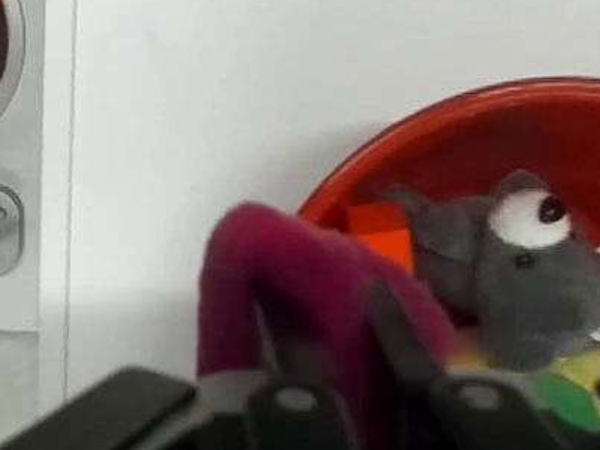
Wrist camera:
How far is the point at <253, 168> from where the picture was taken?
33.6 centimetres.
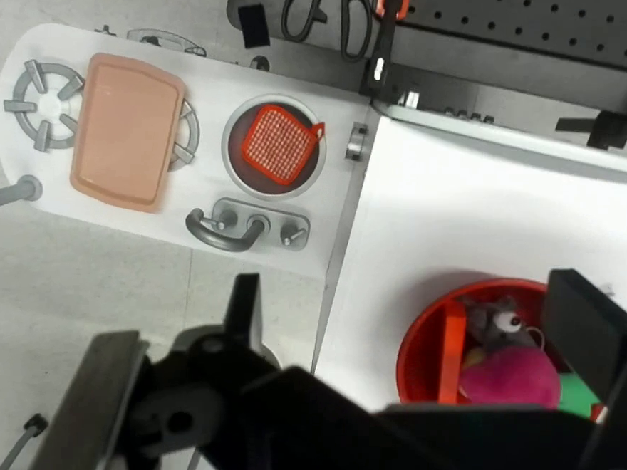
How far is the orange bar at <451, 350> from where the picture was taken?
39.8 centimetres.
